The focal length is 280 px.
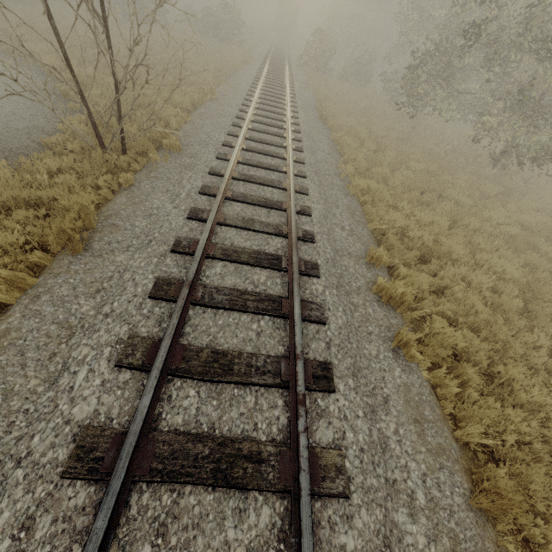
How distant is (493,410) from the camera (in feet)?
12.7

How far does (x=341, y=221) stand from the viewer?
667cm

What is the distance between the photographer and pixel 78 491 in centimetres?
224

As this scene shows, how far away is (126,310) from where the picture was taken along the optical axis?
139 inches

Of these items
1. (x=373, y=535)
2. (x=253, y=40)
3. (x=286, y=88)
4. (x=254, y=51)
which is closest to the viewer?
(x=373, y=535)

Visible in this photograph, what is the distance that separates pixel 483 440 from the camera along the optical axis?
3.71m

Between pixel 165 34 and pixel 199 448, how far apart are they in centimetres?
3229

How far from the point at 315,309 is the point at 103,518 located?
3096 mm

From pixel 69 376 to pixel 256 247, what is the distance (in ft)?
10.4

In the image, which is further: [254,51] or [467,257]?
[254,51]

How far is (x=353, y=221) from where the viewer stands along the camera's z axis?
22.3 feet

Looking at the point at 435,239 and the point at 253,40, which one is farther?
the point at 253,40

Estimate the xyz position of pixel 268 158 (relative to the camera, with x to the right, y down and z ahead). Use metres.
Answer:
(-0.22, -3.47, 8.12)

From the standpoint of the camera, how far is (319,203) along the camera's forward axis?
22.3ft

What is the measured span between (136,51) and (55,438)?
21.4m

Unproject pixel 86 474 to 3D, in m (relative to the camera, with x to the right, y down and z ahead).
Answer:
(-1.56, 1.64, 2.28)

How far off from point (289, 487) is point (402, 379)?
7.11 feet

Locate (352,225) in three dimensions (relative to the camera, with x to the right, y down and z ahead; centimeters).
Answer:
(183, -121, 663)

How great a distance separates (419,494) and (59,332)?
439 centimetres

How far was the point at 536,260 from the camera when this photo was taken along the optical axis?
7383 mm

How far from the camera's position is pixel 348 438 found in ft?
9.77

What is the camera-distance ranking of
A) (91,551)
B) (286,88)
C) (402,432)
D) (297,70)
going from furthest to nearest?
1. (297,70)
2. (286,88)
3. (402,432)
4. (91,551)
